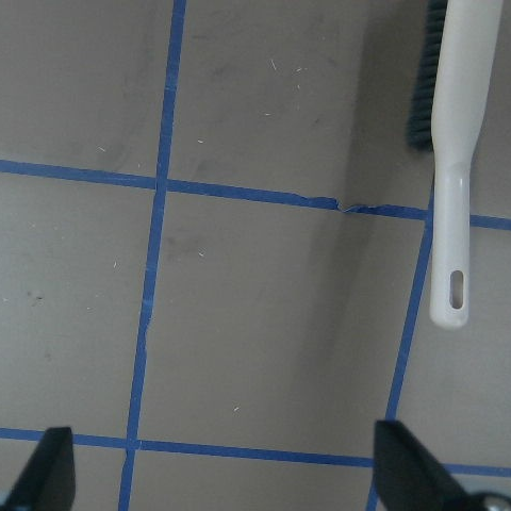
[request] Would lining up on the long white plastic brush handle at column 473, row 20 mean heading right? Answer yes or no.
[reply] yes
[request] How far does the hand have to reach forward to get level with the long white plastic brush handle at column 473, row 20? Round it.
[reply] 21 centimetres
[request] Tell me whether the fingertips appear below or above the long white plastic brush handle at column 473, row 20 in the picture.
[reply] below
